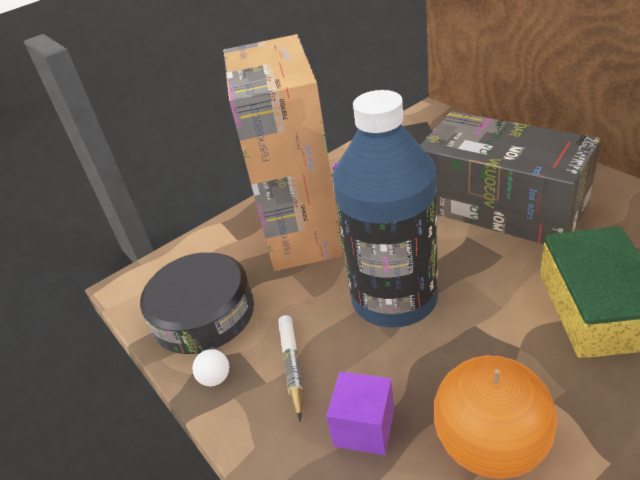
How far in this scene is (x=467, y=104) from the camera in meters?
0.66

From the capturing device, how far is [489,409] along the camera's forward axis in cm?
31.4

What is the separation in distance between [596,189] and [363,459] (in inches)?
13.10

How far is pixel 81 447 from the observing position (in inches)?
50.14

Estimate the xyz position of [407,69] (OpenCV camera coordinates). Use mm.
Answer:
(364, -708, 2455)

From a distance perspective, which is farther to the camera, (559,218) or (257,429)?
(559,218)

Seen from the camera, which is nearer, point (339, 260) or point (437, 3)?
point (339, 260)

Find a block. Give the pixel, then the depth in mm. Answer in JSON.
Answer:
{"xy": [361, 412], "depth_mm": 354}

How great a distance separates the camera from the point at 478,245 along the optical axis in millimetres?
500

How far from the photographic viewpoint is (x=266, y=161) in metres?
0.44

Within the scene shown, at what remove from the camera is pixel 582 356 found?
15.62 inches

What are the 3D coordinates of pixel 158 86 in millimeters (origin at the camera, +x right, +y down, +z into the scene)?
(-734, -697, 2683)

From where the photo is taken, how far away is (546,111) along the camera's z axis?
0.58 metres

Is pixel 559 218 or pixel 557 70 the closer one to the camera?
pixel 559 218

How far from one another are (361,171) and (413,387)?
151 mm

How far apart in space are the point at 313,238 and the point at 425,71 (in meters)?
2.09

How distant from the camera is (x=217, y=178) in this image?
6.626 ft

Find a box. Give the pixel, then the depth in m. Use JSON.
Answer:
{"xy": [284, 149], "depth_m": 0.437}

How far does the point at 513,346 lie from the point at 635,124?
0.24m
